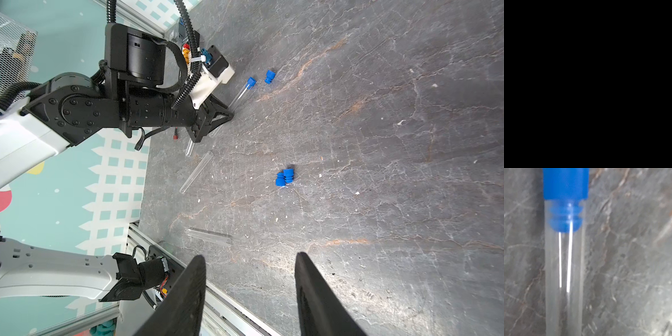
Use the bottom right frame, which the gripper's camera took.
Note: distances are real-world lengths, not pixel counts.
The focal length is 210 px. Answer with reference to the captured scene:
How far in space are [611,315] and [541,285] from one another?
3.2 centimetres

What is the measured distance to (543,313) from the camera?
3.43 inches

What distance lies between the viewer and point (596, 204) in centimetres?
8.1

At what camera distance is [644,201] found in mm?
81

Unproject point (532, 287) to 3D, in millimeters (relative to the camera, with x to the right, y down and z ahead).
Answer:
(-24, 14, 86)

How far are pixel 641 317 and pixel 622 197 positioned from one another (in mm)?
46

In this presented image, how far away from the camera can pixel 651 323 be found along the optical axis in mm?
87

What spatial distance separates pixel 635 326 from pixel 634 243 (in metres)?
0.033

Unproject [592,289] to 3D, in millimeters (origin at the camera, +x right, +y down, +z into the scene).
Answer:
(2, 15, 85)

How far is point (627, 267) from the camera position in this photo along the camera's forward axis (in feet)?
0.276

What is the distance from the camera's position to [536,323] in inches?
3.45

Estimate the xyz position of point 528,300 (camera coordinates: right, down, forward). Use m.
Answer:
(-0.026, 0.020, 0.086)

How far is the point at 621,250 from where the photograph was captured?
8.3cm

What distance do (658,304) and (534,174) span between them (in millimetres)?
69

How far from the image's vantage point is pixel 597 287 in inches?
3.36

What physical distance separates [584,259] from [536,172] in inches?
1.43

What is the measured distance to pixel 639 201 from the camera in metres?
0.081
